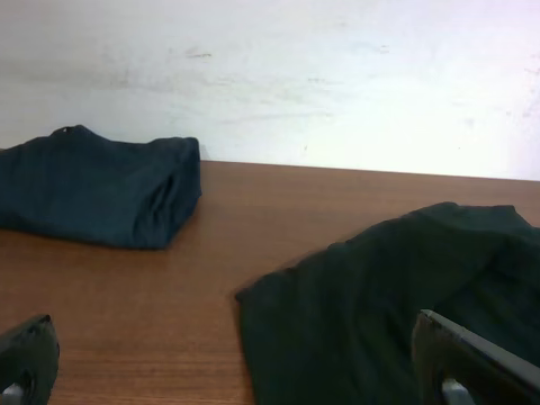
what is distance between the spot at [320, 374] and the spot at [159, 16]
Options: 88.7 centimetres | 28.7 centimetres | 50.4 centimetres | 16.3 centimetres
50.4 centimetres
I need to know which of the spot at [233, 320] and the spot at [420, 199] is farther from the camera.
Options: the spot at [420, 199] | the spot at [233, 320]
the spot at [420, 199]
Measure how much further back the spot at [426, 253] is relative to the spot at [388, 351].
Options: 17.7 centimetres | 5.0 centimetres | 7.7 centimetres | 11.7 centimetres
11.7 centimetres
